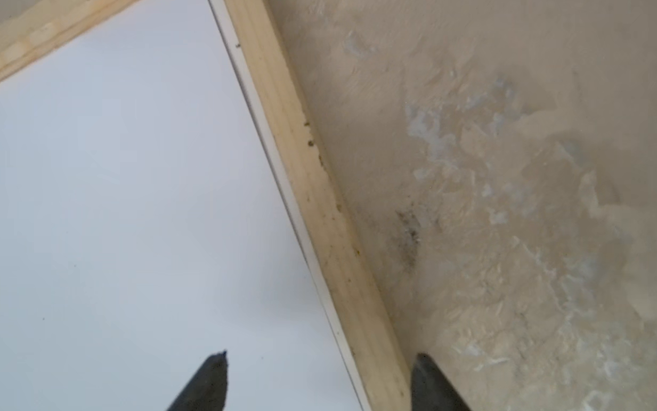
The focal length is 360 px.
The spot at pixel (405,227) sits 14.4 centimeters from the camera.
In this image, the depth of the spot at pixel (258,115) is roughly 15.5 centimeters.
Along the camera's viewing axis, the spot at pixel (472,109) is 14.2 centimeters out.
